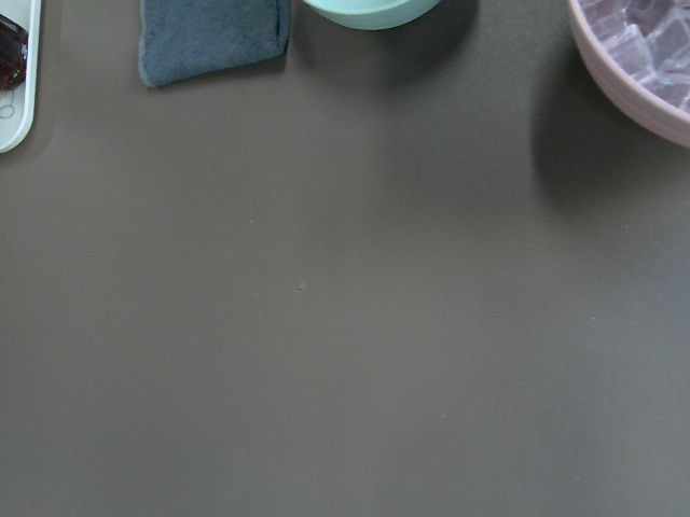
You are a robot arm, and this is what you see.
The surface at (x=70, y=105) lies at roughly 437 mm from the camera.
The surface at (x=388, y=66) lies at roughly 353 mm from the camera.
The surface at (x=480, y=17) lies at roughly 337 mm from the camera.
